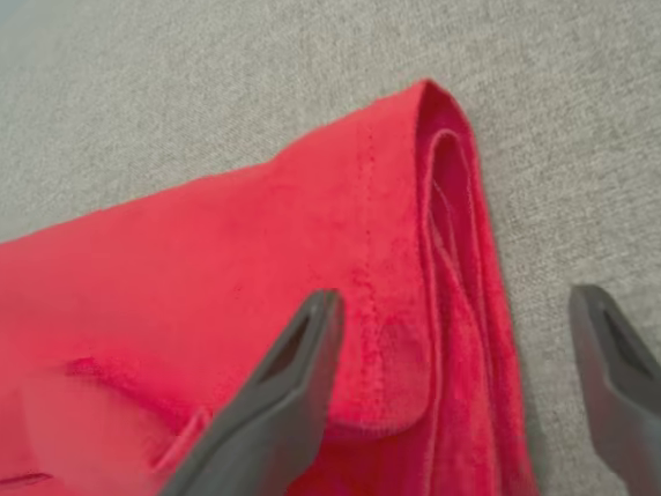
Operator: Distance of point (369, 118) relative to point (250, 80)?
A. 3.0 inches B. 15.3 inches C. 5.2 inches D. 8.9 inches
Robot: A.
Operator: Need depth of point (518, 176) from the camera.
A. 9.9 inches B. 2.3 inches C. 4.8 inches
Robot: C.
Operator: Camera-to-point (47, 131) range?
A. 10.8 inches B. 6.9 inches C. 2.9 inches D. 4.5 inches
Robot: A.
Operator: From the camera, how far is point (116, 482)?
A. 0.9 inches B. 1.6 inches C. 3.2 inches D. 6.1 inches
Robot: D.
